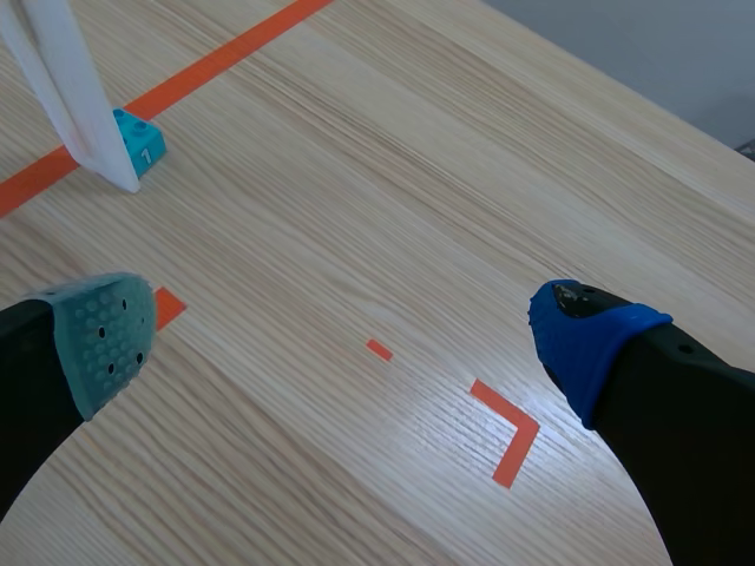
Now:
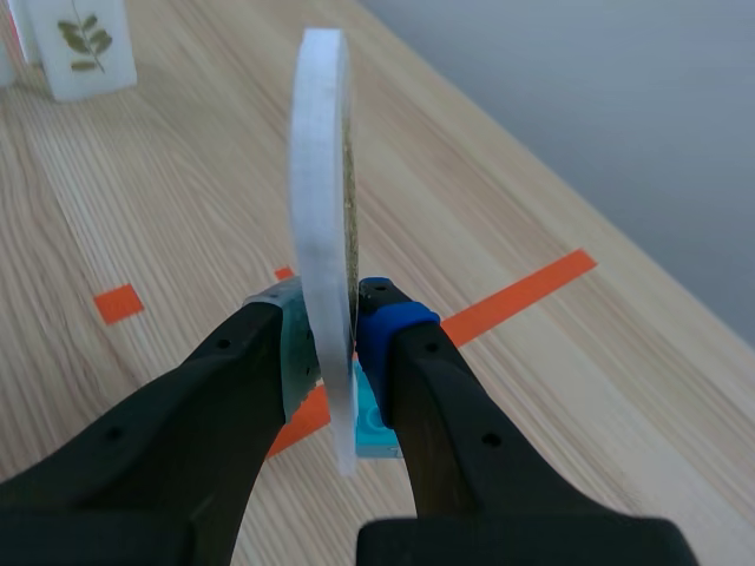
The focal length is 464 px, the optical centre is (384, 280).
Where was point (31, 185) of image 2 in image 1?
out of view
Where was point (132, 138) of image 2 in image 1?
out of view
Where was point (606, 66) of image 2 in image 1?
out of view
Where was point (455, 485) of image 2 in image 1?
on the gripper
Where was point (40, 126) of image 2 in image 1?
out of view
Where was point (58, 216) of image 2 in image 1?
out of view
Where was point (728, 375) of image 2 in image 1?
[484, 41]
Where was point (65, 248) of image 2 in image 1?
out of view
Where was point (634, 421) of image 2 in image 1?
[393, 89]
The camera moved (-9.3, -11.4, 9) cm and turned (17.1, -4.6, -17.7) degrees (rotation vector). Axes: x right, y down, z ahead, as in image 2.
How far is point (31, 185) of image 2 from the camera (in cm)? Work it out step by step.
Match in image 1: out of view, so can't triangulate
Depth by eye ≈ 27.8 cm
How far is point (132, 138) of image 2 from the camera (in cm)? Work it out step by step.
Match in image 1: out of view, so can't triangulate
Depth by eye ≈ 32.6 cm
